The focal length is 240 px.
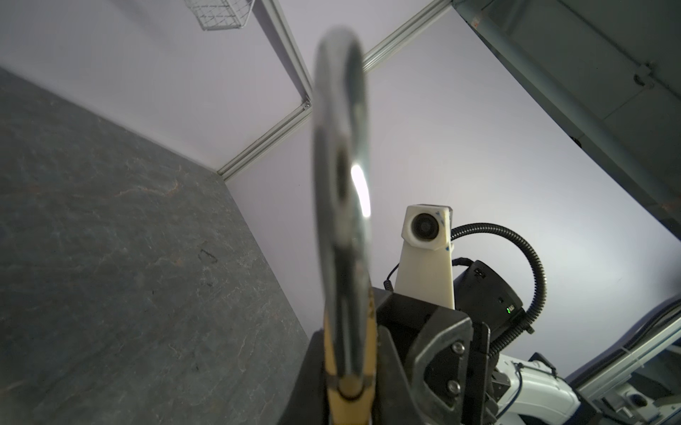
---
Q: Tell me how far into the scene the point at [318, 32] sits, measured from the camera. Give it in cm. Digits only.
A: 62.3
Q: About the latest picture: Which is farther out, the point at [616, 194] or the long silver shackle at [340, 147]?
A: point at [616, 194]
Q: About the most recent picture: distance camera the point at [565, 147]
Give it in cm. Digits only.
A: 69.0
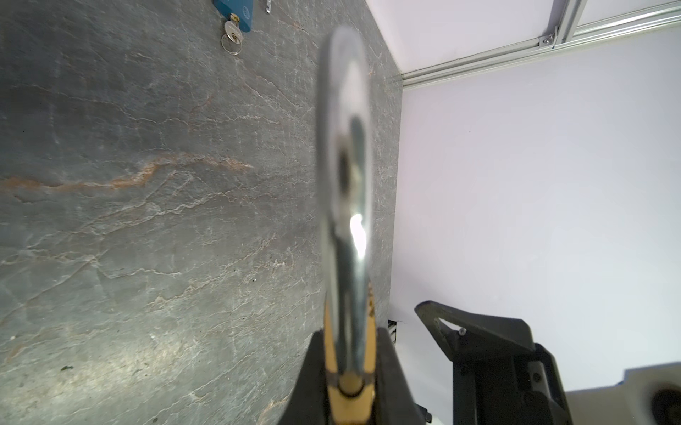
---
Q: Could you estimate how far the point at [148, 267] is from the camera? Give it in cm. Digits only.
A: 18.7
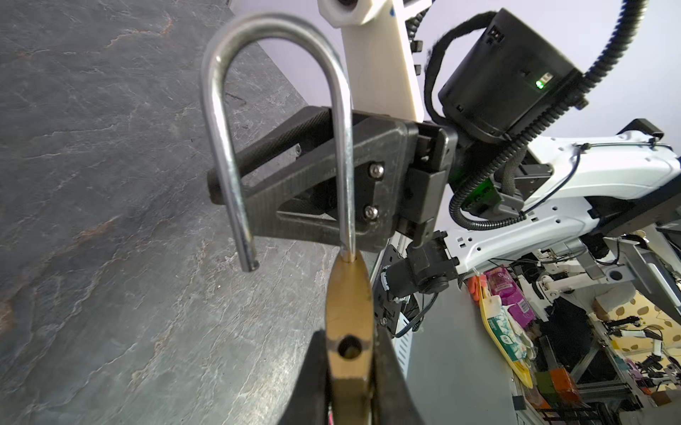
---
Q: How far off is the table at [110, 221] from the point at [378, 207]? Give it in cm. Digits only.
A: 27.9
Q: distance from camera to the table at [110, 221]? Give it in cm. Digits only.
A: 24.0
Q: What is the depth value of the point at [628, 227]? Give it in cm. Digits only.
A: 33.3
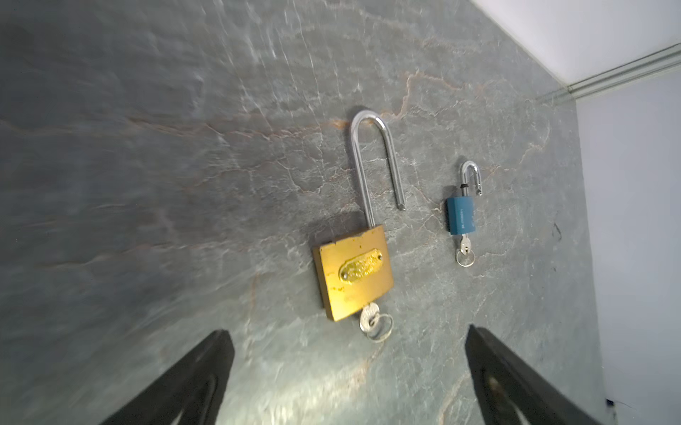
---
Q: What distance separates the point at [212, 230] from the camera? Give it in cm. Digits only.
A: 12.8
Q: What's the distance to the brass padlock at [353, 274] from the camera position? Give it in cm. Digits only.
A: 15.7
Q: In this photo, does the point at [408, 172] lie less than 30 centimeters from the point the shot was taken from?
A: yep
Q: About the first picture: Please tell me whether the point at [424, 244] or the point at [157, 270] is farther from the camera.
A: point at [157, 270]
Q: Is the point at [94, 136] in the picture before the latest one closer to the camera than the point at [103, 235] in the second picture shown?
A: nope
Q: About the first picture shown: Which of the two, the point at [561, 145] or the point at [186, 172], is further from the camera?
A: point at [561, 145]
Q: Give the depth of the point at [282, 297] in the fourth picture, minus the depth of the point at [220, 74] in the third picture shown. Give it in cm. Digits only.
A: 7.9
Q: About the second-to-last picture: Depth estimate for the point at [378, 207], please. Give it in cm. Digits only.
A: 12.2
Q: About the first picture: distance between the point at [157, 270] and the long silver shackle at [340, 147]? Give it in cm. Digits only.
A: 42.7
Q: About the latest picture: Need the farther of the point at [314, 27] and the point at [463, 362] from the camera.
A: point at [463, 362]
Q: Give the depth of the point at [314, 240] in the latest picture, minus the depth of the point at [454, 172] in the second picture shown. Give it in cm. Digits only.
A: -52.8
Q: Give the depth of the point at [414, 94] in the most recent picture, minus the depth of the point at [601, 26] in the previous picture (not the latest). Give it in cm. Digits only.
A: -23.2
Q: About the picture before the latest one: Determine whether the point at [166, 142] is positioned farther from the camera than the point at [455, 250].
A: nope
